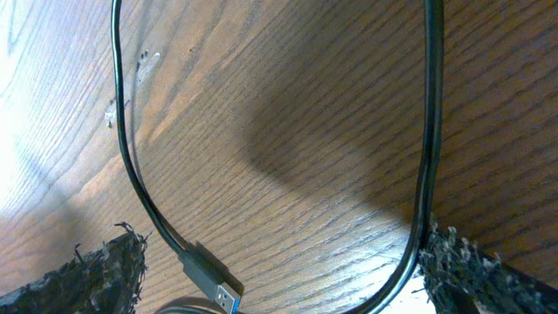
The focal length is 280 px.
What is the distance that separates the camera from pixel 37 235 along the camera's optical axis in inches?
12.59

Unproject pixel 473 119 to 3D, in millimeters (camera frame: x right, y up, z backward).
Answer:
(62, 11, -88)

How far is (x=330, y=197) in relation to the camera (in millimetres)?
117

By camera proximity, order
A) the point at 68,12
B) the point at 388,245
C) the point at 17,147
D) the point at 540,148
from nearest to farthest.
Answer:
the point at 540,148, the point at 388,245, the point at 68,12, the point at 17,147

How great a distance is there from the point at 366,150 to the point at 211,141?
84 millimetres

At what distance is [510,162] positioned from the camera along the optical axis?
84 mm

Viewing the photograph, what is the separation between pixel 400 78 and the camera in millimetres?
99

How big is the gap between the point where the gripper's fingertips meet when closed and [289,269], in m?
0.040

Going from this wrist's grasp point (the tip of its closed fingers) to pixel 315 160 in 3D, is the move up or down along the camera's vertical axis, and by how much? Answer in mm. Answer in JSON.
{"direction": "up", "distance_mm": 33}

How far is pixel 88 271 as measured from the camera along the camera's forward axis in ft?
0.223

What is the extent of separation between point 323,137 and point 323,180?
18 mm

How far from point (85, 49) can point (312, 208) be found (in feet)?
0.762

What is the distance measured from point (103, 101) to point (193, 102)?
10.5cm

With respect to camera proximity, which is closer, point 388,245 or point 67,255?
point 388,245

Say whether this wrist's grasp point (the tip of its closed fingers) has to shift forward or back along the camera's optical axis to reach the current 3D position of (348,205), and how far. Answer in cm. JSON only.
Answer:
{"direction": "forward", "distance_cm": 1.8}

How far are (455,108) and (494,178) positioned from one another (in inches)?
0.96

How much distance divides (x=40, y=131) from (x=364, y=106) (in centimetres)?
34.1

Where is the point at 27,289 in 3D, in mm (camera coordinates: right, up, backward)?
(-51, -28, -58)

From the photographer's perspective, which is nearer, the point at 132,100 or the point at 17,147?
the point at 132,100

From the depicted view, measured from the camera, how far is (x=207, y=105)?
0.503ft

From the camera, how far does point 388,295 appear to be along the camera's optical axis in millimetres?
105

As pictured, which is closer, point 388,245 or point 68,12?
point 388,245

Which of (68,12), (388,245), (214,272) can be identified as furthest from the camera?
(68,12)

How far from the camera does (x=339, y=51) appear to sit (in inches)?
4.36

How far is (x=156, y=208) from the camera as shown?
18.6 cm

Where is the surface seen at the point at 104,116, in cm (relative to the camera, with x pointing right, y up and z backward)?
(-13.4, 3.0, -21.8)

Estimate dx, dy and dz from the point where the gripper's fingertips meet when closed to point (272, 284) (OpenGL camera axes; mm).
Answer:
(-2, -27, -41)
